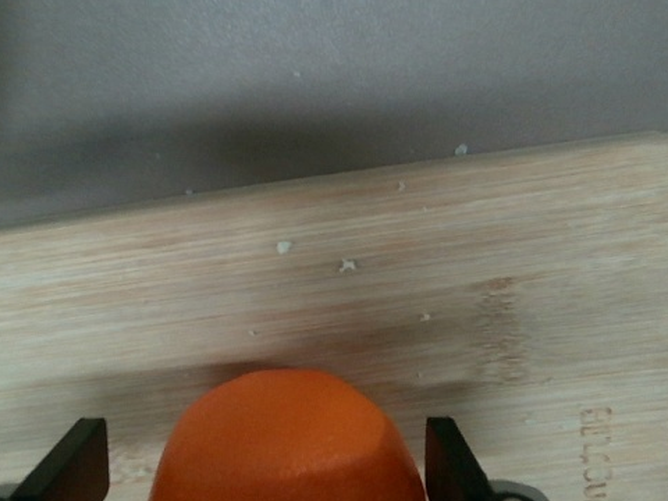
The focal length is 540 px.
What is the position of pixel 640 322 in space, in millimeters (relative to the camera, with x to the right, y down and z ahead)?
(93, 22, 170)

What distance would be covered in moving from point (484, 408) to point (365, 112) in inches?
3.97

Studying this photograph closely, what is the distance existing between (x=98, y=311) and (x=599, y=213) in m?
0.150

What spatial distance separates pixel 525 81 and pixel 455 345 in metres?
0.081

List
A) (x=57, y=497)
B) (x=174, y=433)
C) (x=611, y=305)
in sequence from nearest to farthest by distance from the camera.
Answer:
(x=57, y=497) < (x=174, y=433) < (x=611, y=305)

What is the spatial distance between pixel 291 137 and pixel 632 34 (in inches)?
4.01

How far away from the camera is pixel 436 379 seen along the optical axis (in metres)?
0.172

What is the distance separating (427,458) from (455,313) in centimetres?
4.2

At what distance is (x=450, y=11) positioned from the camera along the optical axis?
150 millimetres

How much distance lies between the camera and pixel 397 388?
173mm

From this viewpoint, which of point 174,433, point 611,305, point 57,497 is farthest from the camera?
point 611,305

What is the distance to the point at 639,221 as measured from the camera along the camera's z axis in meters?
0.160

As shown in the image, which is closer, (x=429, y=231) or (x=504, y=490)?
(x=504, y=490)

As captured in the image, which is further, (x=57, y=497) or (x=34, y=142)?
(x=34, y=142)

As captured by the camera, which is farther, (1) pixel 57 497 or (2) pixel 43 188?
(2) pixel 43 188

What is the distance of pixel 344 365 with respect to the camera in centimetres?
16.9

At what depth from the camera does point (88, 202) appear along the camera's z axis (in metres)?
0.162

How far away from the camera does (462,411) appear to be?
0.177m

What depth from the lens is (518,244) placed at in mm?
160

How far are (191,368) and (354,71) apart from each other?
0.335ft

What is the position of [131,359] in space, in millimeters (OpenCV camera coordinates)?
(-63, 34, 164)

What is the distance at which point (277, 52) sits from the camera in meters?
0.151

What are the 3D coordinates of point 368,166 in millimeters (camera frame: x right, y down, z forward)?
(10, -26, 163)
